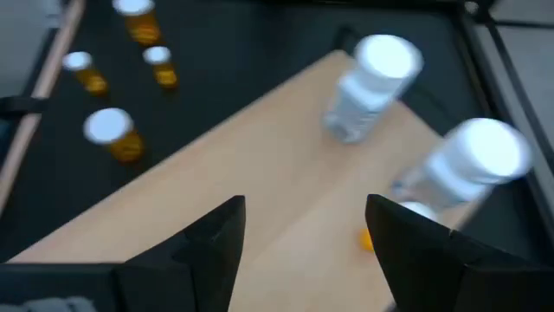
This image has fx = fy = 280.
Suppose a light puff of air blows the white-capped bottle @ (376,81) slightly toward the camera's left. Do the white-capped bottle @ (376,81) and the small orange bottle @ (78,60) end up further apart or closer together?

closer together

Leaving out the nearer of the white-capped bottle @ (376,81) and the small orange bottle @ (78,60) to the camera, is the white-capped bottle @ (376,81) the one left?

no

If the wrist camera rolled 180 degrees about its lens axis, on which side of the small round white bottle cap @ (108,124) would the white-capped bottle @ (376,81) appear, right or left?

left

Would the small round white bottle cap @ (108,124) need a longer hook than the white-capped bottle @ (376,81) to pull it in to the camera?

yes

